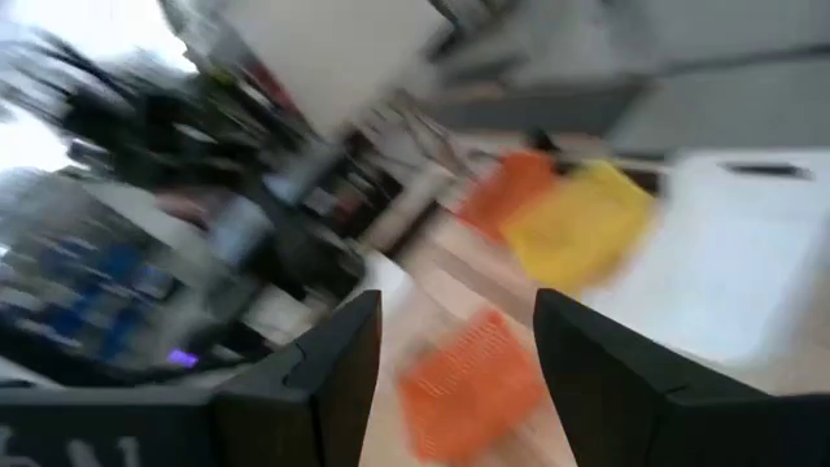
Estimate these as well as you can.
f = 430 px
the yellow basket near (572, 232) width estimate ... 16 cm
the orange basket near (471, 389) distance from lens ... 50 cm
